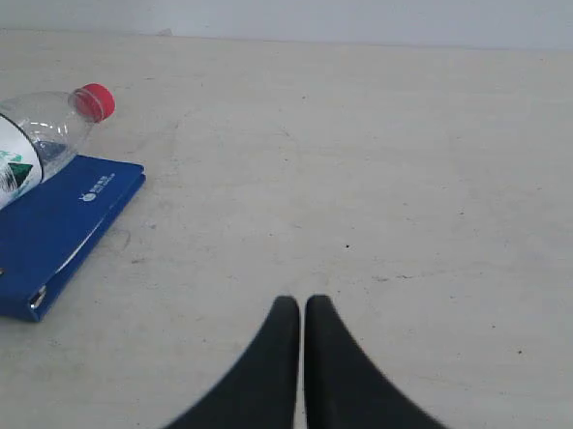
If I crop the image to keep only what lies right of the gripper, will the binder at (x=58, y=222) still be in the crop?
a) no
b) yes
a) no

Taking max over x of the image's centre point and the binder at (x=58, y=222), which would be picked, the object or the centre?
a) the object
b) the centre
b) the centre

